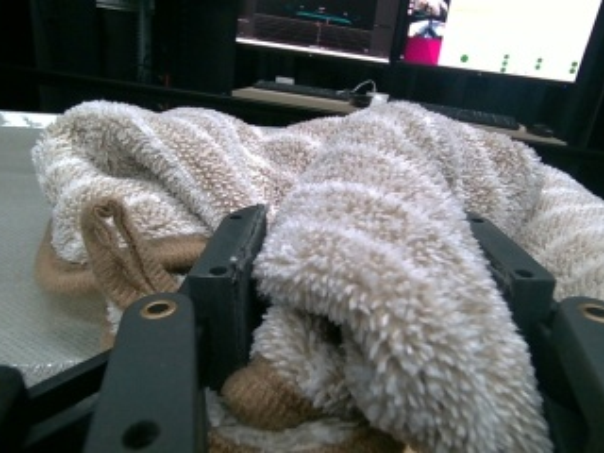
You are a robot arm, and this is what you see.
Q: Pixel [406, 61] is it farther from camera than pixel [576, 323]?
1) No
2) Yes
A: 2) Yes
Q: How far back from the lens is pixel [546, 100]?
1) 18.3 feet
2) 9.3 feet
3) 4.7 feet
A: 3) 4.7 feet
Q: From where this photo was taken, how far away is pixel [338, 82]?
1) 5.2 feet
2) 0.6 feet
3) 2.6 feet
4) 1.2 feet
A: 1) 5.2 feet
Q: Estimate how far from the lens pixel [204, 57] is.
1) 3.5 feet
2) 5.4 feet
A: 2) 5.4 feet
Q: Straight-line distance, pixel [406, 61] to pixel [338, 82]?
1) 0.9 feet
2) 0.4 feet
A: 1) 0.9 feet
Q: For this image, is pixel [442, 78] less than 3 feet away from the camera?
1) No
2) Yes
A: 1) No
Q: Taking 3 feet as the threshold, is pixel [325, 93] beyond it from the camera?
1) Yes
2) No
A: 1) Yes
